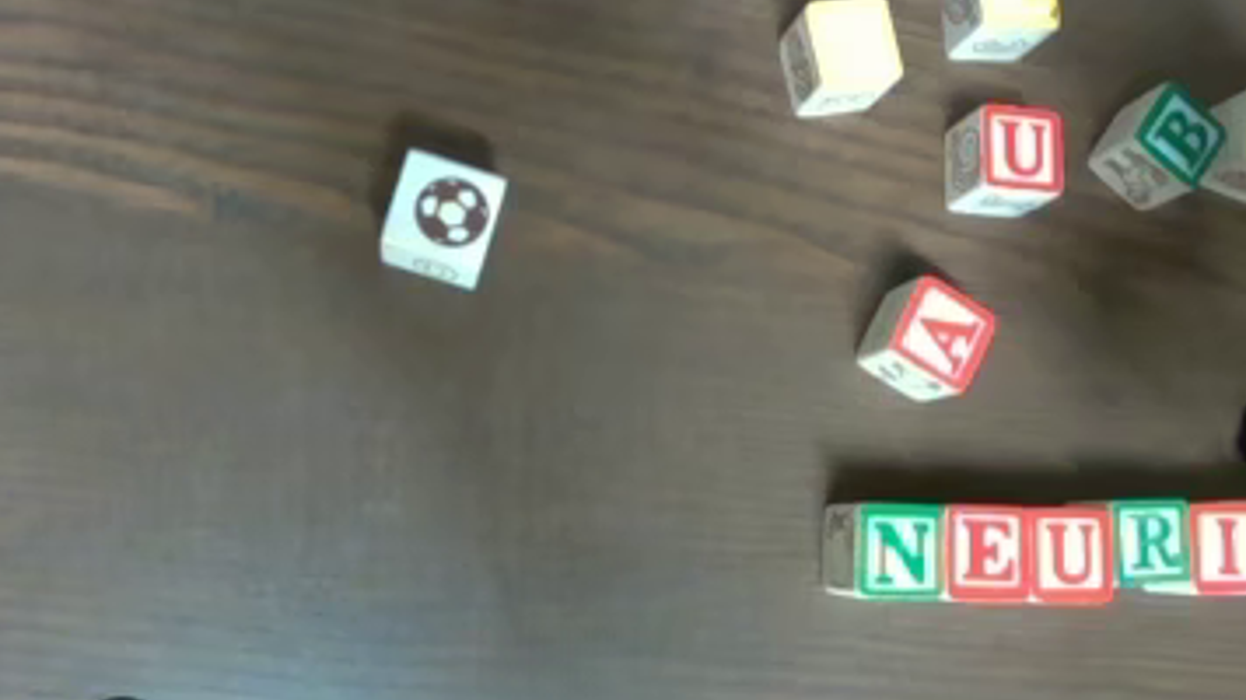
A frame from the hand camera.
Query: How wide must the gripper open to fit around the red-faced cube @ (1009,138) (centimeters)? Tell me briefly.
Result: Just about 3.9 centimeters.
Query: What distance separates the red-faced cube @ (1009,138) from the camera (centimeters)? Tell me briefly.
Result: Estimated at 38.9 centimeters.
